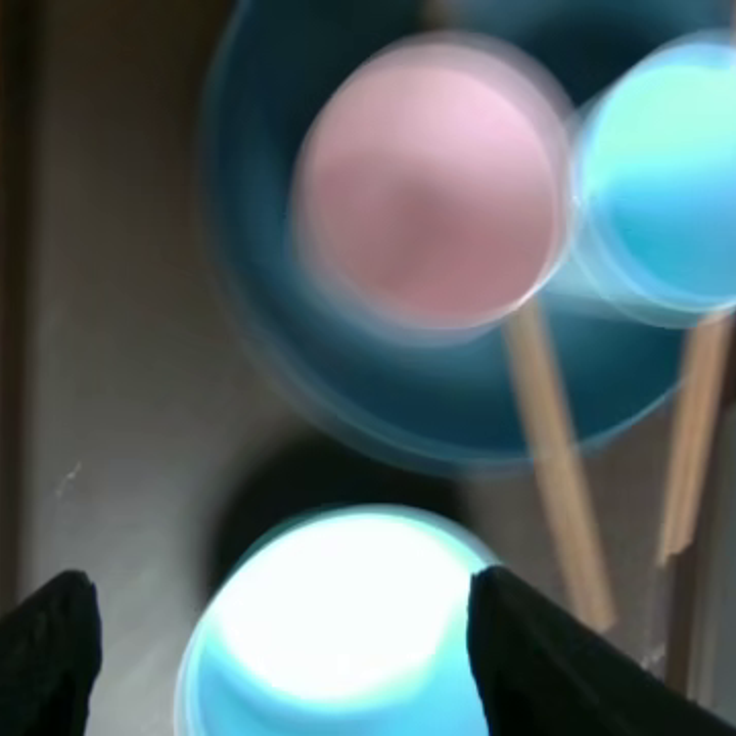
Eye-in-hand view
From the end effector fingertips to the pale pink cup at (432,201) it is 5 inches.
